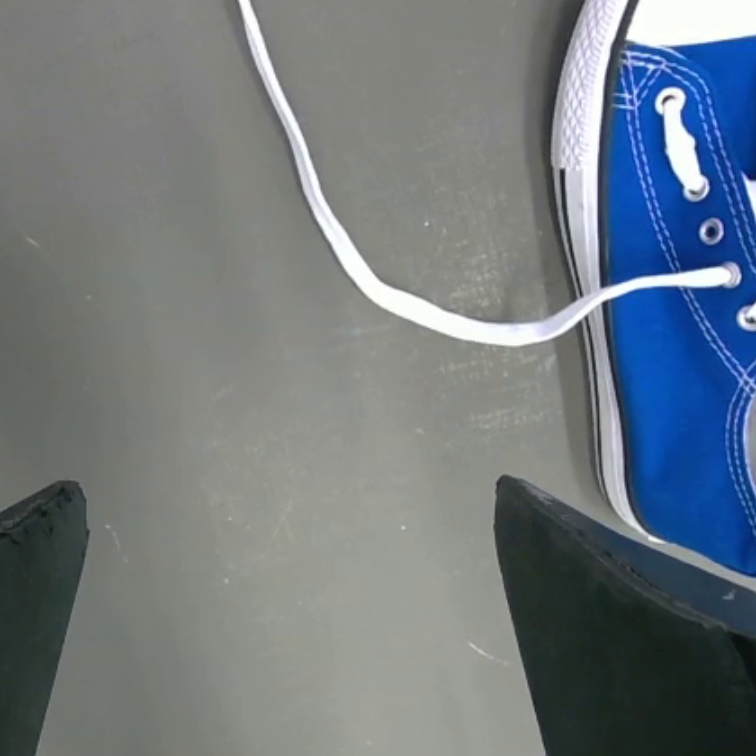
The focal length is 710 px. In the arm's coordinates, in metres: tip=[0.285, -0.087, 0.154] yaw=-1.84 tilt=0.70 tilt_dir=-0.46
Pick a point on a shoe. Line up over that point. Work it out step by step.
Shoe: pixel (699, 247)
Where the gripper would land: (236, 392)
Error right in the picture ≈ 0.169 m
Error up in the picture ≈ 0.056 m
Picture right, in the arm's axes = (cos(yaw), sin(yaw)) = (cos(-1.84), sin(-1.84)) = (-0.266, -0.964)
Picture up, in the arm's axes = (-sin(yaw), cos(yaw)) = (0.964, -0.266)
Move = error right · picture right + error up · picture up = 0.169 · (-0.266, -0.964) + 0.056 · (0.964, -0.266) = (0.009, -0.178) m
Goal = tip + move = (0.285, -0.087) + (0.009, -0.178) = (0.294, -0.265) m
Distance to move = √(0.009² + (-0.178)²) = 0.178 m
Lined up to begin with (within 0.02 m)? 0.178 ≥ 0.02, so no
